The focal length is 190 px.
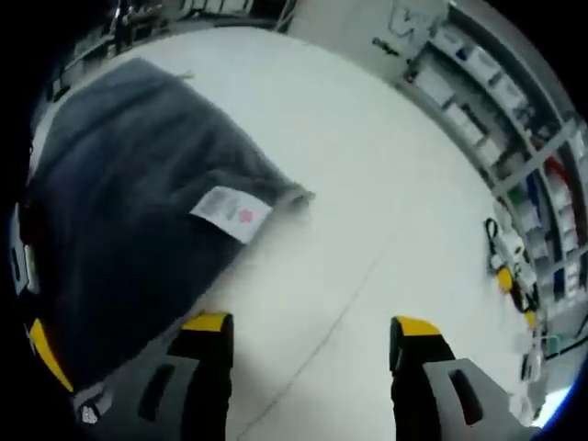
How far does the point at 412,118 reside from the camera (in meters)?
0.438

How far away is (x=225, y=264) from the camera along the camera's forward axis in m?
0.129

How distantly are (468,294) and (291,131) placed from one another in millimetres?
343

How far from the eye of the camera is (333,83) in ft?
1.160

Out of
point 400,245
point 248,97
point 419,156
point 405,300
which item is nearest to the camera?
point 405,300

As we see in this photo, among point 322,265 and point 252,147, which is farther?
point 252,147

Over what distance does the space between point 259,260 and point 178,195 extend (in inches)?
3.36

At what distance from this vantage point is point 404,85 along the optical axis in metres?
1.265

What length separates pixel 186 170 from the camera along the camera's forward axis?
0.142m

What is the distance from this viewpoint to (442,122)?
5.146 feet

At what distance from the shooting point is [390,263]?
180 millimetres

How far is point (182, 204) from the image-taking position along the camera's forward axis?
12.9cm

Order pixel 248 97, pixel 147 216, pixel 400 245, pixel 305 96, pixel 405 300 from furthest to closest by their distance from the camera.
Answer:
pixel 305 96 > pixel 248 97 > pixel 400 245 > pixel 405 300 > pixel 147 216

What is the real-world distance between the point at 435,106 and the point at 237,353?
6.726ft

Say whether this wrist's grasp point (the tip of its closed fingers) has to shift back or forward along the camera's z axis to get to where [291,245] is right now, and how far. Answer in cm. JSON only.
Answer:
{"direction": "forward", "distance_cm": 2.6}

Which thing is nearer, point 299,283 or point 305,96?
point 299,283

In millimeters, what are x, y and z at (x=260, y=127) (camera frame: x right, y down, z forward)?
(-54, -121, 203)

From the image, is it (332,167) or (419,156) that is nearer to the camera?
(332,167)

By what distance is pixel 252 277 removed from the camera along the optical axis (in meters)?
0.133

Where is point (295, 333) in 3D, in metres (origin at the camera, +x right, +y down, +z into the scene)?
(-0.008, 0.074, 0.125)

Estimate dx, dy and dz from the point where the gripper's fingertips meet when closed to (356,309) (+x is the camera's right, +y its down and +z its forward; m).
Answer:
(0.029, 0.010, 0.020)

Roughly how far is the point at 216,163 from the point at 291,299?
132 millimetres

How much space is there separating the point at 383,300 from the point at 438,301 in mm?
93

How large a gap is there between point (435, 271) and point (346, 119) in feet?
0.857

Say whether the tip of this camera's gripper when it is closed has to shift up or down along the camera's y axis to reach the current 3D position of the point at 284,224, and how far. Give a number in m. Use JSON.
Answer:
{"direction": "up", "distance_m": 0.060}

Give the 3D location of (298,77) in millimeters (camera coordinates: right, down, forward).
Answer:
(-18, -311, 310)

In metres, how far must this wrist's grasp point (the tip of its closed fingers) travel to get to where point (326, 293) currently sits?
0.020
